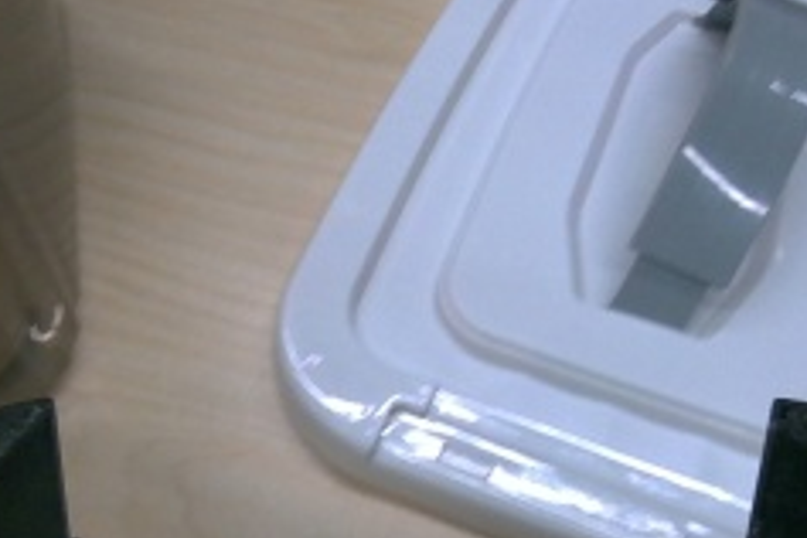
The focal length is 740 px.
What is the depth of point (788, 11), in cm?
18.0
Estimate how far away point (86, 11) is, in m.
0.263
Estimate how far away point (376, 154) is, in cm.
21.6
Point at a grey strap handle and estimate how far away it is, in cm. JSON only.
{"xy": [726, 154], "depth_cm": 17.0}
